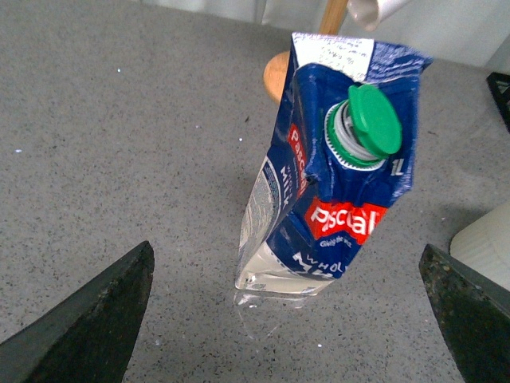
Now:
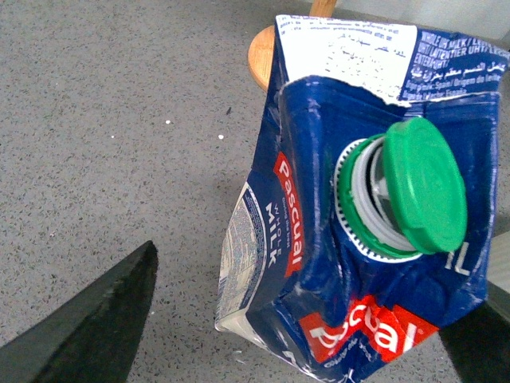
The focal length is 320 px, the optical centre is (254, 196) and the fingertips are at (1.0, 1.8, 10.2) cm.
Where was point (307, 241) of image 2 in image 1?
[308, 154]
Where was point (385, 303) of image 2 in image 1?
[357, 204]
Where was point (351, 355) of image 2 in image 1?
[338, 248]
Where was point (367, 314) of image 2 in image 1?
[348, 217]
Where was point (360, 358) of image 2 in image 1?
[345, 251]
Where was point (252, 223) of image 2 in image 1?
[269, 188]
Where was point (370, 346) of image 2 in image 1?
[350, 237]
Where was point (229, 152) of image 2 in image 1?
[247, 151]
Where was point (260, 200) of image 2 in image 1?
[277, 167]
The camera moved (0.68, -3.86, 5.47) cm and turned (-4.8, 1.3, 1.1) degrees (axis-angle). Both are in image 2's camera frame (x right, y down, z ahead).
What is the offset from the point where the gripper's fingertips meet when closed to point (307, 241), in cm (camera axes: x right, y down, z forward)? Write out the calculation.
Same point in image 1: (308, 154)
Lens distortion: small
Without the rotation = (308, 154) rotated by (4.8, -1.3, -1.1) degrees = (300, 126)
Shift in y = 126 - 241 = -115 px
Pixels from centre = 126 - 196 = -70 px
Depth = (focal length * move down - pixels from centre * move ahead) / shift = (320 * (-3.86) - (-70) * 5.47) / (-115) = (-1235.2 - (-382.9)) / (-115) = -852.3 / (-115) = 7.4 cm
Right of the camera = (x - centre x) * depth / focal length = (307 - 254) * 7.4 / 320 = 1.2 cm
Down from the camera = (y - centre y) * depth / focal length = (241 - 196) * 7.4 / 320 = 1.0 cm
Offset = (right, down, depth) - fingertips = (1.2, 1.0, 7.4) - (1.0, 1.8, 10.2) = (0.2, -0.8, -2.8) cm
Between the fingers? no
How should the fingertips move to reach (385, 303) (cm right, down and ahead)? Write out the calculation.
Same point in image 1: (357, 204)
Lens distortion: small
Without the rotation = (357, 204) rotated by (4.8, -1.3, -1.1) degrees = (349, 175)
Shift in y = 175 - 303 = -128 px
Pixels from centre = 175 - 196 = -21 px
Depth = (focal length * move down - pixels from centre * move ahead) / shift = (320 * (-3.86) - (-21) * 5.47) / (-128) = (-1235.2 - (-114.87)) / (-128) = -1120.33 / (-128) = 8.8 cm
Right of the camera = (x - centre x) * depth / focal length = (385 - 254) * 8.8 / 320 = 3.6 cm
Down from the camera = (y - centre y) * depth / focal length = (303 - 196) * 8.8 / 320 = 2.9 cm
Offset = (right, down, depth) - fingertips = (3.6, 2.9, 8.8) - (1.0, 1.8, 10.2) = (2.6, 1.1, -1.4) cm
Between the fingers? maybe
